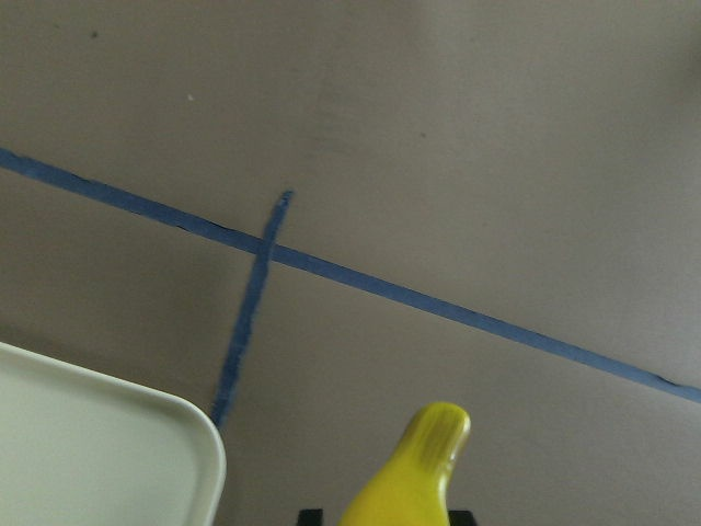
**Question:** is the surface at (x=388, y=135) further away than 51 centimetres from cam
**Answer:** Nope

**Question:** Does the surface at (x=558, y=509) fall at a range of less than 60 centimetres from the camera?
**Answer:** Yep

**Question:** Say which is more distant from the camera: the surface at (x=72, y=272) or the surface at (x=473, y=469).
**Answer:** surface at (x=473, y=469)

**Question:** Find the distance between the surface at (x=162, y=209) and the camera. Report lengths in centimeters. Just the number.
**Answer:** 28

**Question:** What depth would a depth sensor at the camera report for the surface at (x=538, y=260), in centimeters? Just the number.
**Answer:** 35

**Question:** Give me the depth of the surface at (x=107, y=46). Report lengths in centimeters. Just the number.
**Answer:** 29

**Question:** So how far is the surface at (x=72, y=272) from the surface at (x=558, y=509), in centimeters? Just the number.
**Answer:** 31

